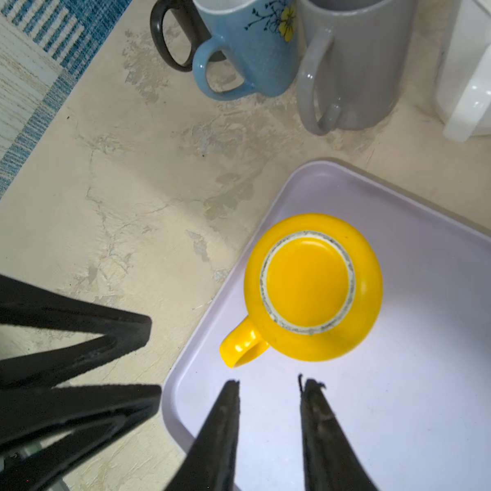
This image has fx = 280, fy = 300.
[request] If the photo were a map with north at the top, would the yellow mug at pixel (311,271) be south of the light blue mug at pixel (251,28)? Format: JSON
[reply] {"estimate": "yes"}
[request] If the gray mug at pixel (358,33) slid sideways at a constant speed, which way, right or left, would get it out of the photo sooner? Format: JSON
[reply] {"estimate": "right"}
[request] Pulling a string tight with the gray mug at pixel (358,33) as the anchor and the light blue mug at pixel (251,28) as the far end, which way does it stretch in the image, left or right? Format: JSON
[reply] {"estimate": "left"}
